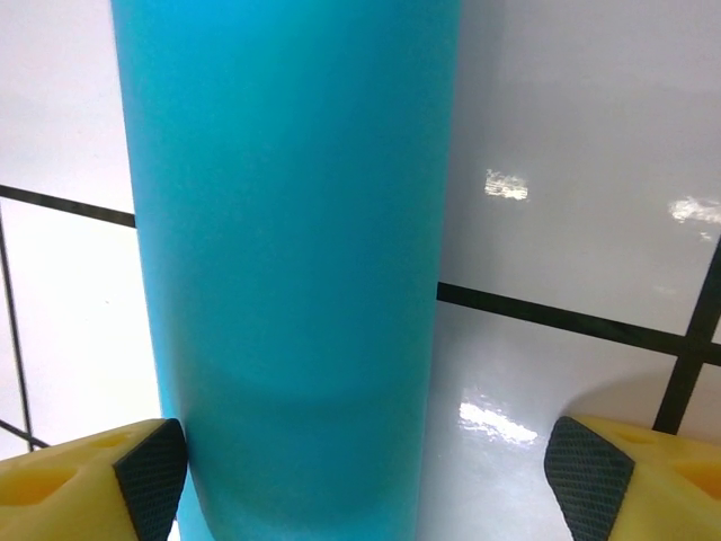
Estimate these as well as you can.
Prompt: Estimate depth: pixel 185,415. Report lengths in inches.
Response: The camera is separated from pixel 185,415 by 3.6 inches.

Prompt: Measured from the camera, is pixel 580,511 farther than pixel 68,330? True or false?
Response: False.

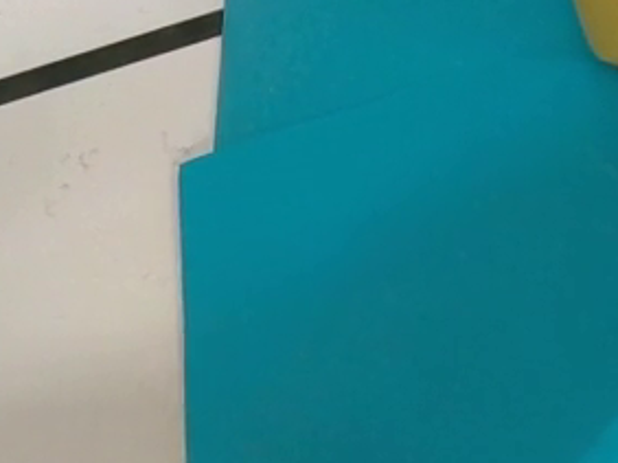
Prompt: Estimate depth: pixel 573,433. Report lengths in inches.
Response: The camera is separated from pixel 573,433 by 3.6 inches.

Prompt: Measured from the camera, is pixel 494,170 farther than pixel 132,156? True or false?
Response: False.

